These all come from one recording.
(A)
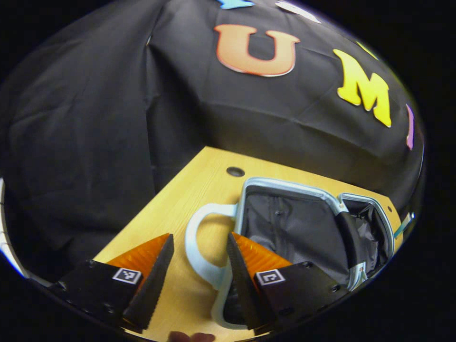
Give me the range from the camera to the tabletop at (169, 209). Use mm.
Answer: 226 mm.
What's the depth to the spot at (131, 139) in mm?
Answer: 430 mm.
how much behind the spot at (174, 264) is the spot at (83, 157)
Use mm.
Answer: 177 mm.
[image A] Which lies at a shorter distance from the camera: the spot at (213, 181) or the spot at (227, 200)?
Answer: The spot at (227, 200).
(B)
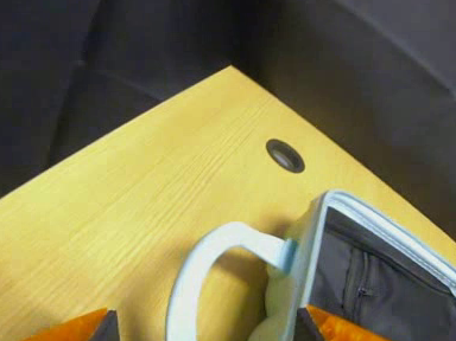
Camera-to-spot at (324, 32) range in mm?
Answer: 445 mm.
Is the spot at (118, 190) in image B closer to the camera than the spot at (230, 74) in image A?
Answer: Yes.
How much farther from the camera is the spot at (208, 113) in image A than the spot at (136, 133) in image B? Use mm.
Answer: 175 mm.
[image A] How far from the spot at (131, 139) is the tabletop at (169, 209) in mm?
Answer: 371 mm.
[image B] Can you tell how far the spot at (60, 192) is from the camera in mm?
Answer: 210 mm.
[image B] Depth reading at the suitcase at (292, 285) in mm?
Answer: 184 mm.
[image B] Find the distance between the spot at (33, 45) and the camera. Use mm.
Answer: 440 mm.
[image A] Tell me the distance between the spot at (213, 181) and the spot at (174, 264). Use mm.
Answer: 225 mm.
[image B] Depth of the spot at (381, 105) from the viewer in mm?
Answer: 468 mm.
